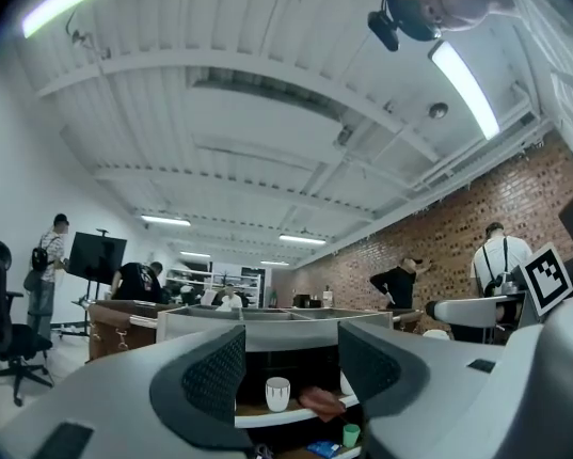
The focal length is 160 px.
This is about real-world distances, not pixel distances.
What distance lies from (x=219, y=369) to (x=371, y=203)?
373.0 centimetres

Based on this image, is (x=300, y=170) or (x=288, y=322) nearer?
(x=288, y=322)

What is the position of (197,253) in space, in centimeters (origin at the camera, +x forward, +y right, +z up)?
(443.2, -262.8, -67.3)

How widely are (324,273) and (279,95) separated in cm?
482.1

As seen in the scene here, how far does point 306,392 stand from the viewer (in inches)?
15.87

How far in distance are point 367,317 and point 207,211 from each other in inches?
163.39

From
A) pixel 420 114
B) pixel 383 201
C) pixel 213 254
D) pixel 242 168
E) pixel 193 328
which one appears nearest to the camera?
pixel 193 328

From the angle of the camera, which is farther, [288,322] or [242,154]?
[242,154]

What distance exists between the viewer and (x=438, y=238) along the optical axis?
1.98m

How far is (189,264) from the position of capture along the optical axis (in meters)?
4.40

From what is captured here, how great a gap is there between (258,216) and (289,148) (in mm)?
2499

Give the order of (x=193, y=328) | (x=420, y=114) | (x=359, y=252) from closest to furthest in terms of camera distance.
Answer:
(x=193, y=328), (x=420, y=114), (x=359, y=252)

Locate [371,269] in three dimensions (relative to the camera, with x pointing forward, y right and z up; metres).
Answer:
(3.301, 1.947, -0.895)

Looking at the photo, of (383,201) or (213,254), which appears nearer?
(383,201)

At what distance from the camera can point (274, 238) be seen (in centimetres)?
480.0

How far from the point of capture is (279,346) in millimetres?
369

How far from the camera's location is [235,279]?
177.76 inches

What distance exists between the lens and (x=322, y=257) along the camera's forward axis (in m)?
5.33

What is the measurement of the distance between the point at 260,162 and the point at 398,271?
2.44 m

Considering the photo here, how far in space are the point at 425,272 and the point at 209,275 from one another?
5159 mm

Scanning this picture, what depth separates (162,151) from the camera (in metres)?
2.01

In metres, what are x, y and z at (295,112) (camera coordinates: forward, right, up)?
(1.319, 0.065, 1.074)

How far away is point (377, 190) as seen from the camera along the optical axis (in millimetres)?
2790
